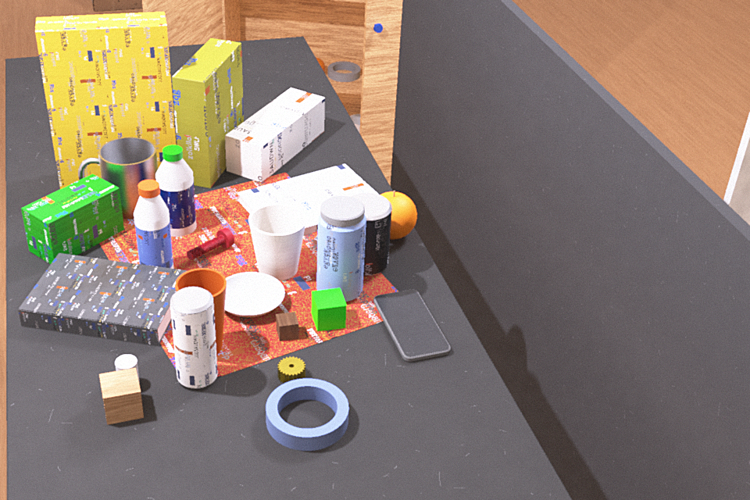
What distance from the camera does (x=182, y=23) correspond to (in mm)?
2861

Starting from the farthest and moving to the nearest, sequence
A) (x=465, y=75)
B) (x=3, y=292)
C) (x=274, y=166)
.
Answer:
1. (x=3, y=292)
2. (x=465, y=75)
3. (x=274, y=166)

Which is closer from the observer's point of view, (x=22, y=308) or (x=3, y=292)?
(x=22, y=308)

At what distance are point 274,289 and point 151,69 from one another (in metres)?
0.43

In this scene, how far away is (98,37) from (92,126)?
156mm

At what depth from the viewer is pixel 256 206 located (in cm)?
163.5

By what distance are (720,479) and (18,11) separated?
3919mm

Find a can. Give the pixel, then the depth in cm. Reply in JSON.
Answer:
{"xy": [194, 337], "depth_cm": 124.6}

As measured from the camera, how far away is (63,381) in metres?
1.30

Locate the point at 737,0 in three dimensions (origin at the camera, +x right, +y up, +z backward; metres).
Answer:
(1.789, 1.233, -4.908)

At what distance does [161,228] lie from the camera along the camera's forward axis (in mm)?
1436

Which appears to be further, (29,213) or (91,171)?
(91,171)

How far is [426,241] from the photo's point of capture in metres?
2.33

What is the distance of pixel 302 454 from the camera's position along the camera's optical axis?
1220 millimetres

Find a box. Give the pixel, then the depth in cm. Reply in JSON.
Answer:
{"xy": [208, 107], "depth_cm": 162.1}

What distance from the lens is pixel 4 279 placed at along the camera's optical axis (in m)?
2.82

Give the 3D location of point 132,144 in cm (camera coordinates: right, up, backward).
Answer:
(-39.9, 17.3, -163.4)

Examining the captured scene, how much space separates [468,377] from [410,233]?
0.35 metres

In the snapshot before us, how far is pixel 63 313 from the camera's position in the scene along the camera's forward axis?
1367mm
